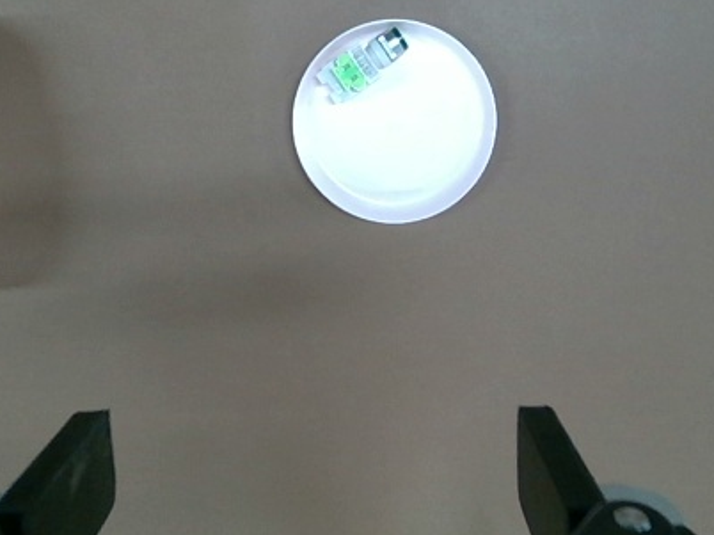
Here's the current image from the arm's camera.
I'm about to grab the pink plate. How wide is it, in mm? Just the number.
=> 186
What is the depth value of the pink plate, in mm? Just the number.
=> 643
